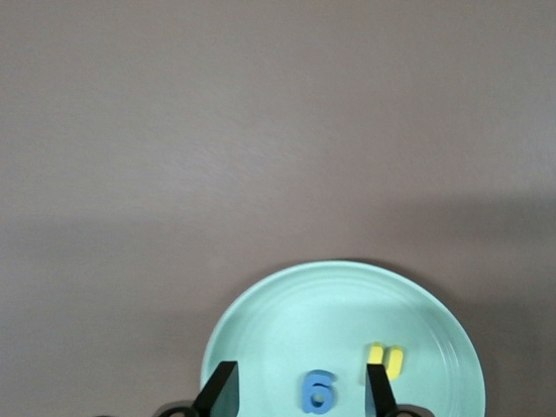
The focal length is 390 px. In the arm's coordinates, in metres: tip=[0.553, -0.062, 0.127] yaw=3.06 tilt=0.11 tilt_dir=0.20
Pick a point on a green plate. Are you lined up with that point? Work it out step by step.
Green plate: pixel (315, 315)
Going straight down, the gripper lands at: (329, 310)
Offset right in the picture ≈ -0.011 m
Offset up in the picture ≈ -0.004 m
Picture right, in the arm's axes = (cos(yaw), sin(yaw)) = (cos(3.06), sin(3.06)) = (-0.997, 0.082)
Picture up, in the arm's axes = (-sin(yaw), cos(yaw)) = (-0.082, -0.997)
Move = offset right × picture right + offset up × picture up = -0.011 × (-0.997, 0.082) + (-0.004) × (-0.082, -0.997) = (0.011, 0.003) m
New position = tip + move = (0.553, -0.062) + (0.011, 0.003) = (0.564, -0.059) m
Length of the move = √(0.011² + 0.003²) = 0.011 m
Lined up (within 0.02 m)? 0.011 < 0.02, so yes
